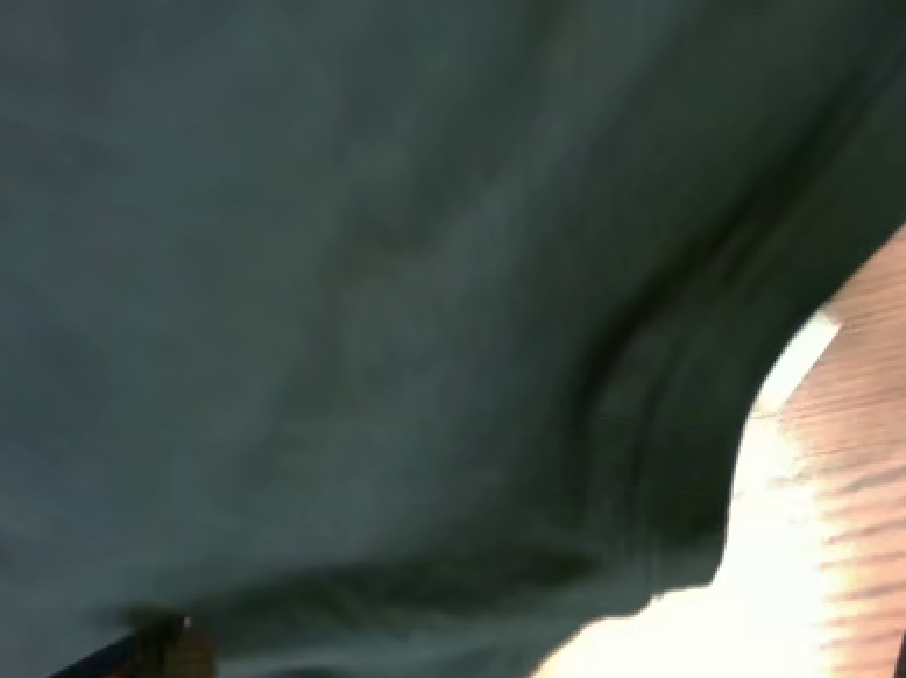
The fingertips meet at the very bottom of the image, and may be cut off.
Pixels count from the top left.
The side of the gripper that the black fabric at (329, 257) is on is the left.
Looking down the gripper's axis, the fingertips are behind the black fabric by 13 centimetres.
